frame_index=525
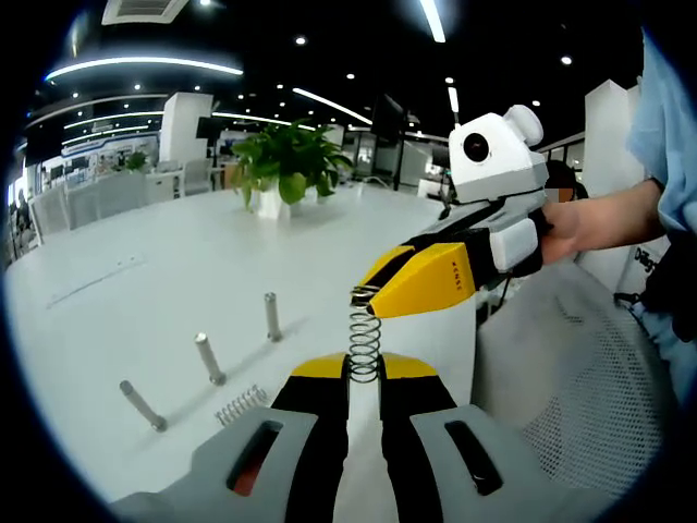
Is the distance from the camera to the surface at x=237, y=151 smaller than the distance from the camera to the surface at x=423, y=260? No.
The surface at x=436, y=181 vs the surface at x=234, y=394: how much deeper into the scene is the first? The depth gap between the surface at x=234, y=394 and the farther surface at x=436, y=181 is 193.9 inches.
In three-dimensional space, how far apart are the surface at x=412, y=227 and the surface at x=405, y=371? The surface at x=412, y=227 and the surface at x=405, y=371 sit about 28.2 inches from each other.
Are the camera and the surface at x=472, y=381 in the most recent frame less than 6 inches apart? No.
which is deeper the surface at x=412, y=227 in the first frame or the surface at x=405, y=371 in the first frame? From the camera's viewpoint, the farther of the surface at x=412, y=227 in the first frame and the surface at x=405, y=371 in the first frame is the surface at x=412, y=227 in the first frame.
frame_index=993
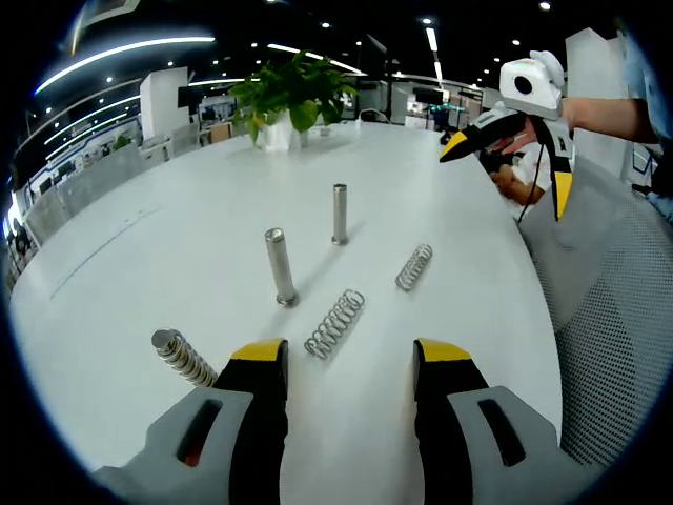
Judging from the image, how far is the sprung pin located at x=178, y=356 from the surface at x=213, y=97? The distance separating the sprung pin located at x=178, y=356 and the surface at x=213, y=97 is roughly 239.4 inches.
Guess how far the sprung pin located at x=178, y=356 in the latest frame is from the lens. The camera sees the sprung pin located at x=178, y=356 in the latest frame at a depth of 2.5 inches.
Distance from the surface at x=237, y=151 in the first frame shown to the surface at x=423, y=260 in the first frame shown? The surface at x=423, y=260 in the first frame shown and the surface at x=237, y=151 in the first frame shown sit about 29.3 inches from each other.
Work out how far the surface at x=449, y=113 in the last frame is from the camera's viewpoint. The range from the camera to the surface at x=449, y=113 in the last frame is 169.5 inches.
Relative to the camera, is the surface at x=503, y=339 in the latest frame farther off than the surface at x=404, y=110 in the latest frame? No.
